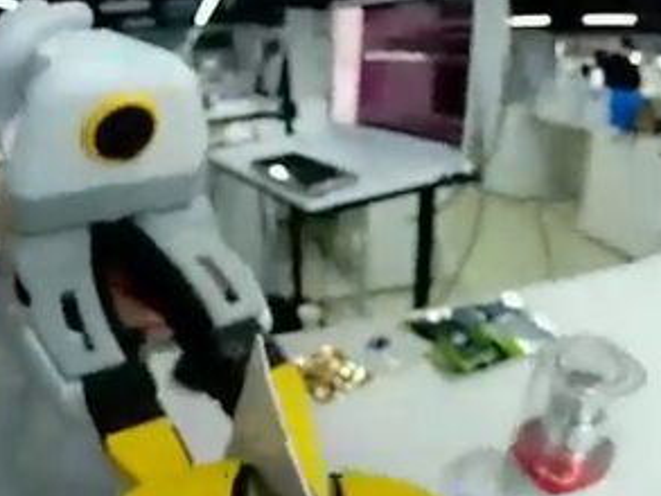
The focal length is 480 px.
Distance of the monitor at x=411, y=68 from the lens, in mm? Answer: The camera is 672 mm from the monitor at x=411, y=68.
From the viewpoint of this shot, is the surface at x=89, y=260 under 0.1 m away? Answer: No.
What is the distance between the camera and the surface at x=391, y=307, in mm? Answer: The depth is 2107 mm.
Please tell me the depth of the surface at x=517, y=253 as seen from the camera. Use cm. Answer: Depth: 268 cm.
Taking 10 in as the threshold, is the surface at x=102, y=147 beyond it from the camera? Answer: No.
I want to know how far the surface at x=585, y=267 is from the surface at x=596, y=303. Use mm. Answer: Roughly 2215 mm.
